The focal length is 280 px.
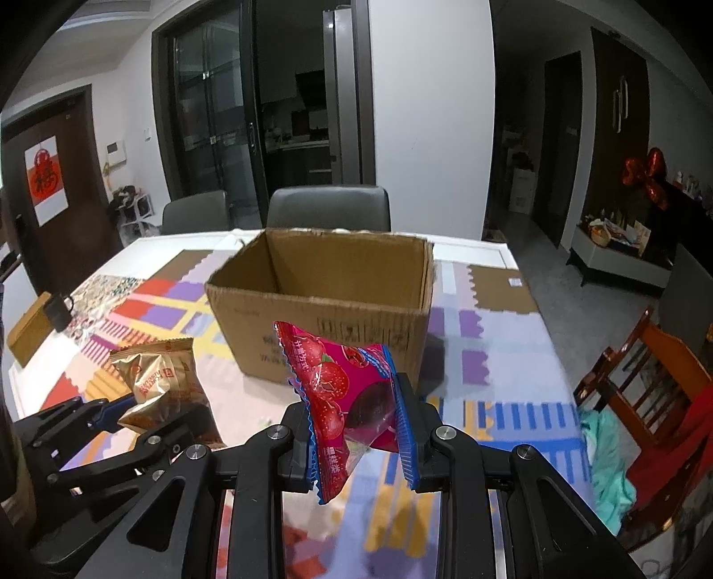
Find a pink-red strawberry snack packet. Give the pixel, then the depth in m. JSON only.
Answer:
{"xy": [343, 382], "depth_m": 0.089}

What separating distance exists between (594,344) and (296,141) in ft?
12.69

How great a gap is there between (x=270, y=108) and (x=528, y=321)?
13.296 feet

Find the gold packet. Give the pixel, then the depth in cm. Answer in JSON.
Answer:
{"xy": [161, 379], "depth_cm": 12.2}

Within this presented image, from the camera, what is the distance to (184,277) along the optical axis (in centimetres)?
58.8

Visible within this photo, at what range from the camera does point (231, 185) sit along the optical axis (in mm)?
1616

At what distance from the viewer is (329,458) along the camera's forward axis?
0.08 m

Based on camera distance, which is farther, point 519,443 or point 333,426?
point 519,443

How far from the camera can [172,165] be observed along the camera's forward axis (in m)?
1.49

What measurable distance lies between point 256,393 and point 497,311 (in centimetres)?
40.1

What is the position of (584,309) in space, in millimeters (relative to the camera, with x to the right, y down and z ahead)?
(1599, 20, 1485)

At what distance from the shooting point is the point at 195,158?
1.51m

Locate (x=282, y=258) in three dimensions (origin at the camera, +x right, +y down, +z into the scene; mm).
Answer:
(-114, -71, 387)

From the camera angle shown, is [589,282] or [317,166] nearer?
[589,282]

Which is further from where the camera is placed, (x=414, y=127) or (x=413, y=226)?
(x=413, y=226)

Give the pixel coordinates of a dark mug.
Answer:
(60,311)

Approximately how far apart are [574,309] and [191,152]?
115.62 inches

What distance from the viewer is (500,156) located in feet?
9.23

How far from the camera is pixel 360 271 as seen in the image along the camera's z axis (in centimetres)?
37.0

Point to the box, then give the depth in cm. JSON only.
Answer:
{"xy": [321, 321], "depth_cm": 24.0}

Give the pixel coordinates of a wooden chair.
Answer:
(659, 379)

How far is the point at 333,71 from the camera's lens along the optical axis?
115.2 cm
